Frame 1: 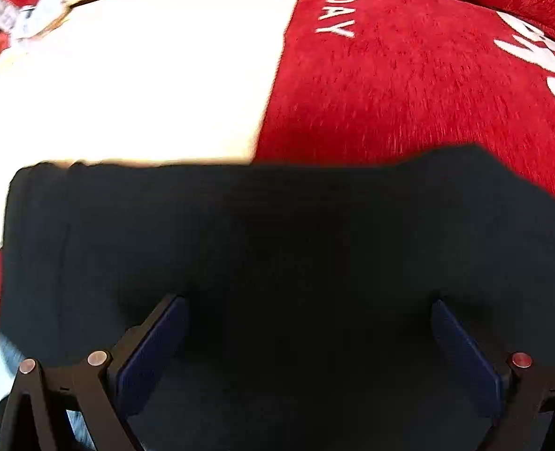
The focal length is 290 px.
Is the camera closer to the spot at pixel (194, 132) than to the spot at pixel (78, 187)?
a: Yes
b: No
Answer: b
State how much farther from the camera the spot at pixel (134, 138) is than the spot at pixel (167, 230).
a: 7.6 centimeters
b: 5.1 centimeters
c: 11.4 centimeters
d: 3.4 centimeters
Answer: b
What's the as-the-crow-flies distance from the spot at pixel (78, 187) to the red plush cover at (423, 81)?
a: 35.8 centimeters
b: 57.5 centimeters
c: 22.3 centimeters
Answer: c
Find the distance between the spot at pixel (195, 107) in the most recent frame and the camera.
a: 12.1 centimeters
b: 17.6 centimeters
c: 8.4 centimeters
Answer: b
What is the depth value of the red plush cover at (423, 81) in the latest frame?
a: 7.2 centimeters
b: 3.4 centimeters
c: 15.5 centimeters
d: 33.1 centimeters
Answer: c
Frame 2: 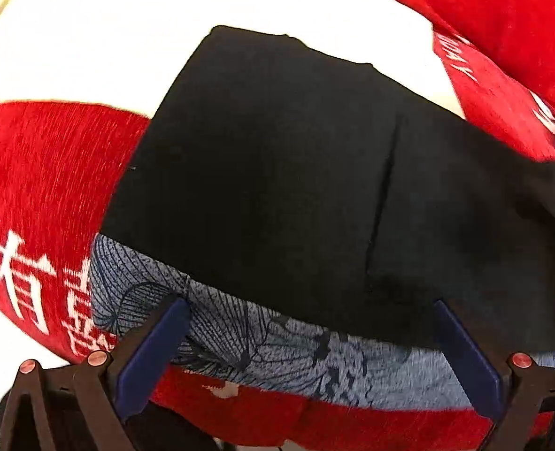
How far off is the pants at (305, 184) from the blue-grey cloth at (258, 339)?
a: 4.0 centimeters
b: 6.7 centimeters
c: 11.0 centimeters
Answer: b
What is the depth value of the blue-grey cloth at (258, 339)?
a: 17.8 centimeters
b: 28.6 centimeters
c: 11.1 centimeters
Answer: c
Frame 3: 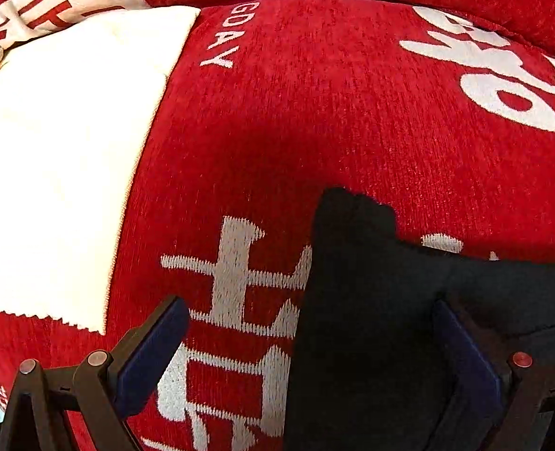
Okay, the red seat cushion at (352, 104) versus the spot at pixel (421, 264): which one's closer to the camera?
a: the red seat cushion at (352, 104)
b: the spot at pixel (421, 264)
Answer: b
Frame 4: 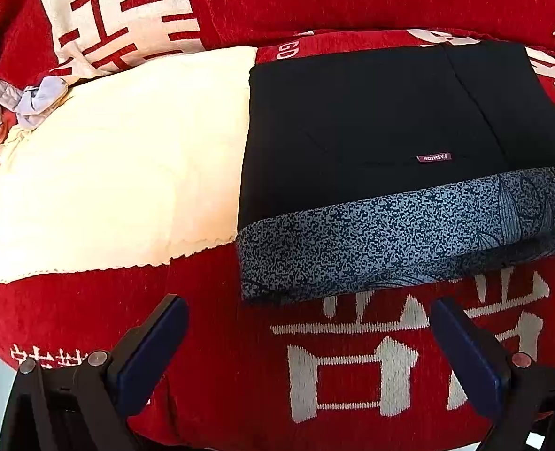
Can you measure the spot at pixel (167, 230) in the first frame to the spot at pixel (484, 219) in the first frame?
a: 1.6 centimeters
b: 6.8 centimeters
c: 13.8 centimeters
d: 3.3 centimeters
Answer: c
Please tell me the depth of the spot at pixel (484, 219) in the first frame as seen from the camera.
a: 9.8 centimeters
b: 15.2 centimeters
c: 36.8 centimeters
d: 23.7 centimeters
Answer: a
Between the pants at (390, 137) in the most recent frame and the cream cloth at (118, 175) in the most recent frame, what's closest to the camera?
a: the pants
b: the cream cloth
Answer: a
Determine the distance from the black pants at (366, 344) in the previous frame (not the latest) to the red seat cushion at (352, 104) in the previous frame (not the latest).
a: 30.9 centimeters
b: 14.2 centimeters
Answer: b
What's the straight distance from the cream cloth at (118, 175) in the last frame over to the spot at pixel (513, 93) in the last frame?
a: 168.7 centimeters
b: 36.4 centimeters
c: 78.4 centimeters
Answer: b
